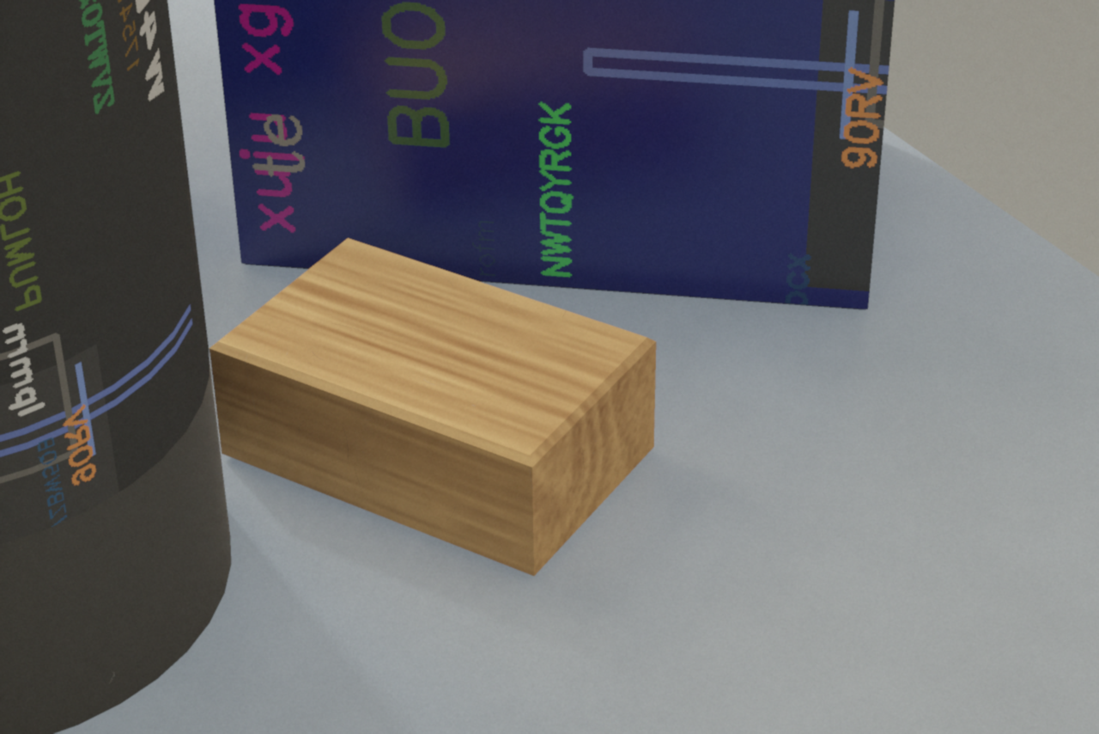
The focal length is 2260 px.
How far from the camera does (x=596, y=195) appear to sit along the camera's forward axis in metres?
0.45

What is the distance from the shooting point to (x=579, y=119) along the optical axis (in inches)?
17.17

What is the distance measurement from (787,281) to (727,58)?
0.166ft

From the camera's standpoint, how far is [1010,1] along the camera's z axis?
2.59 meters

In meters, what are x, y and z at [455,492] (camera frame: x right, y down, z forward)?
(-0.016, 0.021, 0.385)

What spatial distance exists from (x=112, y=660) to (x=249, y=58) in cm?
13.4

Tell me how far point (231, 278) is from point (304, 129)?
3.8cm

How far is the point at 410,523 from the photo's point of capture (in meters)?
0.40

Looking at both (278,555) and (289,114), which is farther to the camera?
(289,114)

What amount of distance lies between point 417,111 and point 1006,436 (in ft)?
0.42

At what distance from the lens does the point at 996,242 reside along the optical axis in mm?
473

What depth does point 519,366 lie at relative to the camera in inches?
15.47

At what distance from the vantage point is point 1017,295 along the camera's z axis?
45.6 centimetres

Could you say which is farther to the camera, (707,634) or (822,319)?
(822,319)

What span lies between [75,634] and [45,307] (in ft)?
0.20

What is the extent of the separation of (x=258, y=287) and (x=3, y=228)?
0.15 metres

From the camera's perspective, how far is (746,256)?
1.471ft

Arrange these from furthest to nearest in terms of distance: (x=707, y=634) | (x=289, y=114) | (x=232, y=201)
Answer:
(x=232, y=201), (x=289, y=114), (x=707, y=634)

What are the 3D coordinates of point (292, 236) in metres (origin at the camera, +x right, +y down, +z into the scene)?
(-0.052, -0.027, 0.462)

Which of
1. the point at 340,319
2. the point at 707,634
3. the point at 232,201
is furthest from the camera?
the point at 232,201

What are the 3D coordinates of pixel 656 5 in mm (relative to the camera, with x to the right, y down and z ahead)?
(20, -67, 420)

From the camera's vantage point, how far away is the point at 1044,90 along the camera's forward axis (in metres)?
2.42

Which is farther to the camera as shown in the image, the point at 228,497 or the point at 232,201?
the point at 232,201
